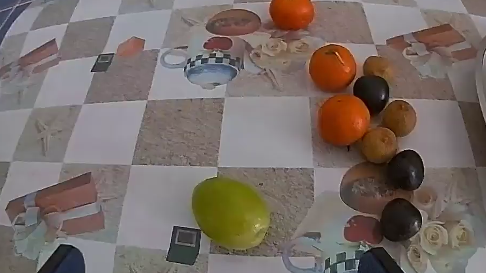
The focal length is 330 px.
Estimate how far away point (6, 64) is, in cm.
34.0
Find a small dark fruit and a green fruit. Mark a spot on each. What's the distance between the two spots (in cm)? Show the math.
Small dark fruit: at (399, 219), depth ≈ 17.3 cm
Green fruit: at (229, 209), depth ≈ 17.8 cm
Offset in the image plane ≈ 10.2 cm
Depth offset = 17.8 − 17.3 = 0.5 cm
Distance = √(offset in the image plane² + depth offset²) = √(10.2² + 0.5²) = 10.2 cm
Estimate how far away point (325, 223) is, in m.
0.20
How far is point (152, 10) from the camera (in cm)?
32.9
